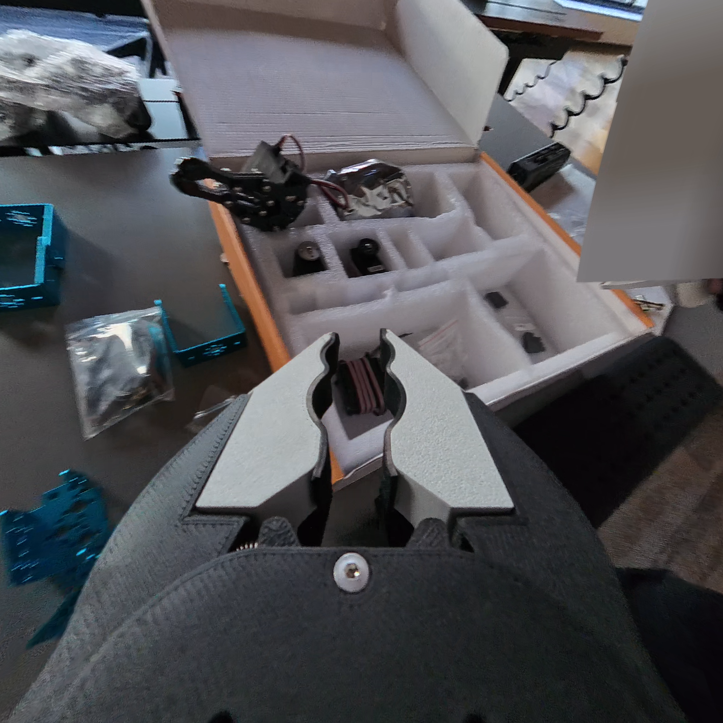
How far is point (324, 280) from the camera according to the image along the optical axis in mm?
247

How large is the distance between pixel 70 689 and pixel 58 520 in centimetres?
22.4

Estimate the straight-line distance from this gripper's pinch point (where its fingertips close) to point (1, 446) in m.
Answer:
0.261

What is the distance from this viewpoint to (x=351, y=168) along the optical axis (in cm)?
30.2

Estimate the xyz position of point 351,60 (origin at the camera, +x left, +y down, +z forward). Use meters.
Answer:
(0.013, -0.394, 0.398)

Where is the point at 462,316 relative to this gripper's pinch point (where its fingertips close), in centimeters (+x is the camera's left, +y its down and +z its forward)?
(-9.5, -2.8, 13.2)

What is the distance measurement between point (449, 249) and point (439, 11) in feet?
1.018

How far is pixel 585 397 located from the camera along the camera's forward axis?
31.4cm

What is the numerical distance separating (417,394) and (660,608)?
0.525m

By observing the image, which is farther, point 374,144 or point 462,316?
point 374,144

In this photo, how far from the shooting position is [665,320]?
43.3 centimetres

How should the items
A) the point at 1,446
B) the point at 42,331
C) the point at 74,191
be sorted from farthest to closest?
1. the point at 74,191
2. the point at 42,331
3. the point at 1,446

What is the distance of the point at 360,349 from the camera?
287 mm

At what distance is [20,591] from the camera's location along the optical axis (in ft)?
0.579

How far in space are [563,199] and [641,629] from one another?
62.4 cm

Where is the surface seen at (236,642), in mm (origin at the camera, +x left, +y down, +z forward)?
(18, 40, 43)

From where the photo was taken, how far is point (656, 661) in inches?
11.10

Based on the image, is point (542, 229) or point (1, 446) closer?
point (1, 446)

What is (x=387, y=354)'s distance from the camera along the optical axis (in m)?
0.125

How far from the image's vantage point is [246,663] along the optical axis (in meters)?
0.041

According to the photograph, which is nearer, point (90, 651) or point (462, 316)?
point (90, 651)

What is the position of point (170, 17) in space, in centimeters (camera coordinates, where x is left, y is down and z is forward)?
(21.4, -38.7, 34.1)

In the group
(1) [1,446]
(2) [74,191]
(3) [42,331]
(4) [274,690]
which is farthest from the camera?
(2) [74,191]

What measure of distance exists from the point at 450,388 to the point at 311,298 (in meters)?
0.176

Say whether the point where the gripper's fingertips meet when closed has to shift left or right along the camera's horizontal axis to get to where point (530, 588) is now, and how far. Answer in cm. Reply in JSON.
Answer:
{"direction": "right", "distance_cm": 2.7}

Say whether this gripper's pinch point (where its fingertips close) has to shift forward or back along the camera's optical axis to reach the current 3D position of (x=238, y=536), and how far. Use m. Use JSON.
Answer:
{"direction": "back", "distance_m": 0.093}

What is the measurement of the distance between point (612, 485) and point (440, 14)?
577mm
